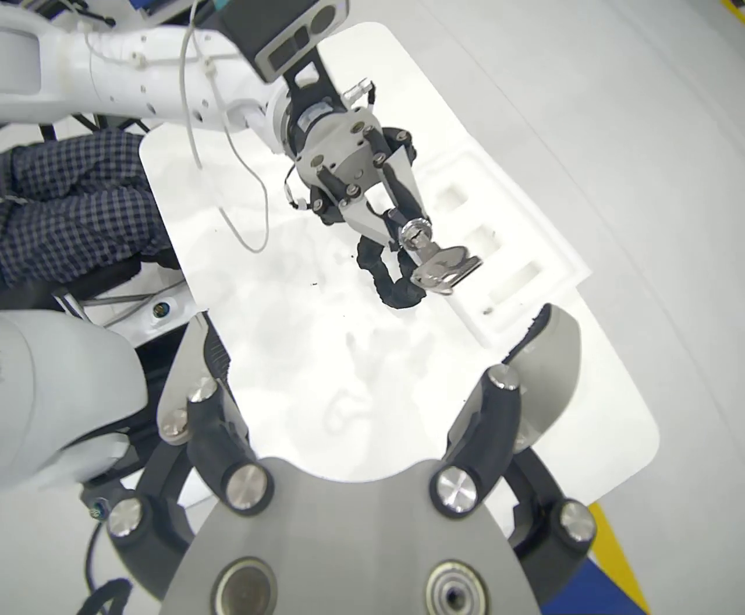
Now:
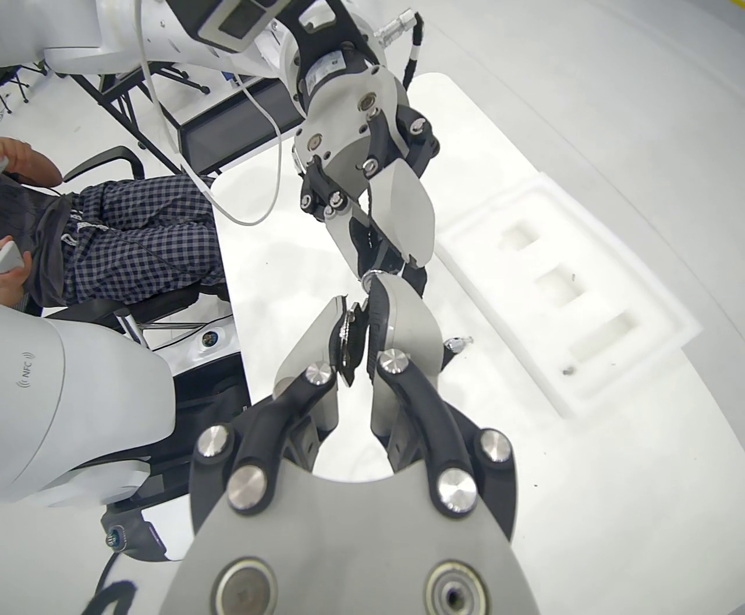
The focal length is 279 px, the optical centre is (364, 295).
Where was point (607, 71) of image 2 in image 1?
[543, 18]
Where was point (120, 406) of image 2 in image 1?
[93, 385]
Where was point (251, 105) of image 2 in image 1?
hidden
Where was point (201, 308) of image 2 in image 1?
[142, 278]
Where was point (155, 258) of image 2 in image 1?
[86, 230]
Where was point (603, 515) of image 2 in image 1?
hidden
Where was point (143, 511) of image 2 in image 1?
[122, 480]
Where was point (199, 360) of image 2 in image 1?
[154, 332]
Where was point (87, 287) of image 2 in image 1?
[14, 269]
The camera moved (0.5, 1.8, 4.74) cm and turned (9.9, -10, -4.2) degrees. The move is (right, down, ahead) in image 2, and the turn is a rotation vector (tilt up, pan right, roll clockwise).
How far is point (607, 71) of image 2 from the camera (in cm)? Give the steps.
Same point in image 1: (543, 18)
Lens distortion: too large to triangulate
Estimated depth ~ 122.7 cm
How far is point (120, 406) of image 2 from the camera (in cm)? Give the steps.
Same point in image 1: (93, 385)
Lens distortion: too large to triangulate
Estimated depth ~ 34.9 cm
